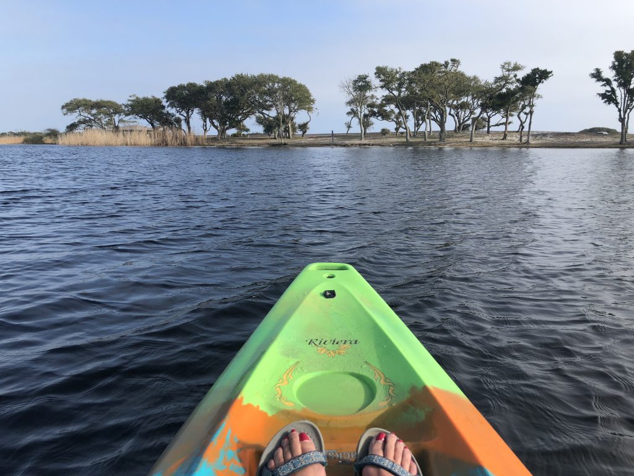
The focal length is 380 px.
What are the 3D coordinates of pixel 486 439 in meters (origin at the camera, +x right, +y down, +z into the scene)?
(0.90, 1.06, 2.03)

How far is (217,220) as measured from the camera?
1000 centimetres

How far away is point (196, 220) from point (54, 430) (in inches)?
295

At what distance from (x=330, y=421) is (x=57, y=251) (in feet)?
22.2

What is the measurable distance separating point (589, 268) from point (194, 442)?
21.8ft

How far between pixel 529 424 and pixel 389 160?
2995 centimetres

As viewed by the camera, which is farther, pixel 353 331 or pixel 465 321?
pixel 465 321

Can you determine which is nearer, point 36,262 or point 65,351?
point 65,351

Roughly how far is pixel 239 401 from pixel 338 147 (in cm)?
5788

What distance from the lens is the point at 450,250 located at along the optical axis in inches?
289

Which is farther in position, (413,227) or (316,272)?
(413,227)

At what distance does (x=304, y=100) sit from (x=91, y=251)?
196ft

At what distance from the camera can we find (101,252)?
6984 millimetres

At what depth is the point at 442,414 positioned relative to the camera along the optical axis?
2.19 metres

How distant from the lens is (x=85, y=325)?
4344 mm

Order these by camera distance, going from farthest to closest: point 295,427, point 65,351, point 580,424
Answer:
point 65,351, point 580,424, point 295,427

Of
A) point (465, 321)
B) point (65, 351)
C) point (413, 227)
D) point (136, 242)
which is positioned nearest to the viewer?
point (65, 351)

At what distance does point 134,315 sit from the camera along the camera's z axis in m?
4.59

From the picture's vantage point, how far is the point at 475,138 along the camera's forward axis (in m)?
57.2

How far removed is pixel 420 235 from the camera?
8.48 meters

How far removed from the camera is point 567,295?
205 inches

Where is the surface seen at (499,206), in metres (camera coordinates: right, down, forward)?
(5.66, -0.99, 11.88)

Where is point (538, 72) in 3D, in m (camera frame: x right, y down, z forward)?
(26.12, -19.47, 45.12)
